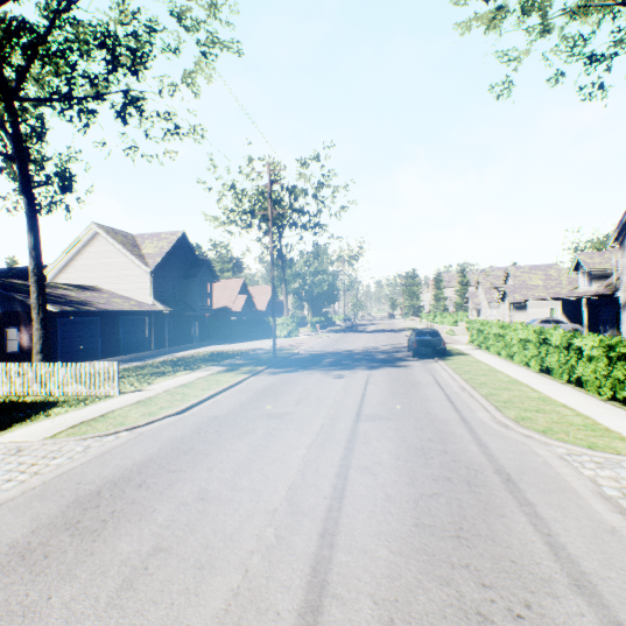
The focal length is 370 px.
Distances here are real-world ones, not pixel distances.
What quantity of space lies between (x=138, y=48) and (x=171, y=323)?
23601 mm

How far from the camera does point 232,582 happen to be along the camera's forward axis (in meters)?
4.06

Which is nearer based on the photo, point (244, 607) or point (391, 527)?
point (244, 607)

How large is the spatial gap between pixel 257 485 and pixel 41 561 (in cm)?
290

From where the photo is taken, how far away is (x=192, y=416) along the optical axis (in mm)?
10724

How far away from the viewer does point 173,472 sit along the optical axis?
6916mm

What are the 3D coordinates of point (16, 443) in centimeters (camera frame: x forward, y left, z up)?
(865, 676, -299)

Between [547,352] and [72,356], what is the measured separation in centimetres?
2631

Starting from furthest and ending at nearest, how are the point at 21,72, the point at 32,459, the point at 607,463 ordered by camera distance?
the point at 21,72 → the point at 32,459 → the point at 607,463

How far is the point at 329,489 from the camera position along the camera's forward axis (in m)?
6.05

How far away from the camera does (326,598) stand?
12.4 feet

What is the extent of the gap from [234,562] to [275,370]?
1463 centimetres

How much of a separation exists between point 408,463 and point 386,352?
59.4 ft

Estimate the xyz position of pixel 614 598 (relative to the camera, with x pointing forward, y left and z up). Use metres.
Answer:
(3.60, -2.91, -2.75)

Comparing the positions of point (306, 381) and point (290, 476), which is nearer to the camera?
point (290, 476)

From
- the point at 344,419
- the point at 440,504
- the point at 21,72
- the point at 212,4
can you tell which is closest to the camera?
the point at 440,504

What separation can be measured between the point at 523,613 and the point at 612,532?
2109 millimetres

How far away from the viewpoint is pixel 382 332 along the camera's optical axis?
45690mm

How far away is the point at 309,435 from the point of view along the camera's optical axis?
8.71 m

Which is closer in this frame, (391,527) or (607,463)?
(391,527)

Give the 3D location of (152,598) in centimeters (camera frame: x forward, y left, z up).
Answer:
(387, 164, -292)

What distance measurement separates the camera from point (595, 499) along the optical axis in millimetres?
5404

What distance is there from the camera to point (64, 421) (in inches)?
408
